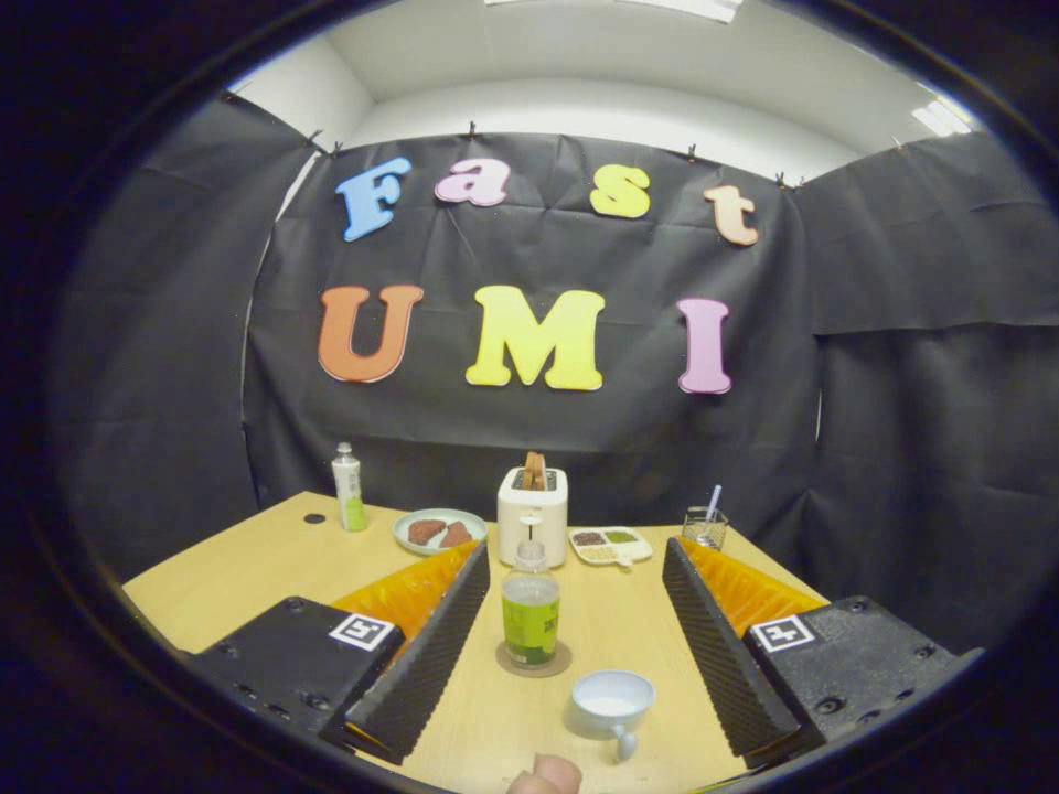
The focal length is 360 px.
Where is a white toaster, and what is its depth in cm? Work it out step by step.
Location: (531, 514)
Opposite edges: (496, 517), (566, 517)
Apparent span = 566 - 496 = 70 px
Real span ~ 12.0 cm
Distance from the camera = focal length * real span / apparent span = 360 * 12.0 / 70 = 61.7 cm
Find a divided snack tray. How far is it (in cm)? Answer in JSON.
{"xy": [610, 544], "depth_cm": 68.1}
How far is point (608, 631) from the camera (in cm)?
39.1
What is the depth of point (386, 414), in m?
0.823
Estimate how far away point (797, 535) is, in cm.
94.2
